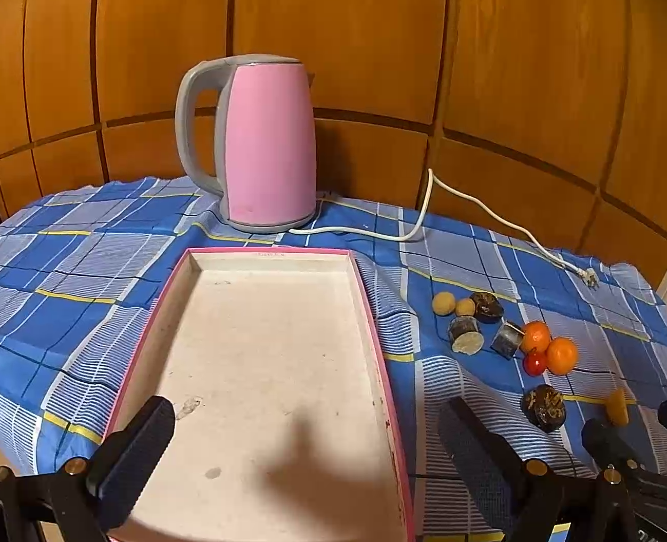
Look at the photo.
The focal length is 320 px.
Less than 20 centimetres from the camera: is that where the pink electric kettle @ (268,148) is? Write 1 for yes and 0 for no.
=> 0
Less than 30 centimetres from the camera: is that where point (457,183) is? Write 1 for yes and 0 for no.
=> 0
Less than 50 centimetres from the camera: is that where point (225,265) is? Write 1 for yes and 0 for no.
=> 1
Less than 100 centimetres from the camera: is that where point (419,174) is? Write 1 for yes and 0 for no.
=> 1
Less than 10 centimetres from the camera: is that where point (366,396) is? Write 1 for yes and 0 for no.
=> 0
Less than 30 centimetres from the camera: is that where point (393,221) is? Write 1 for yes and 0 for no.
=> 0
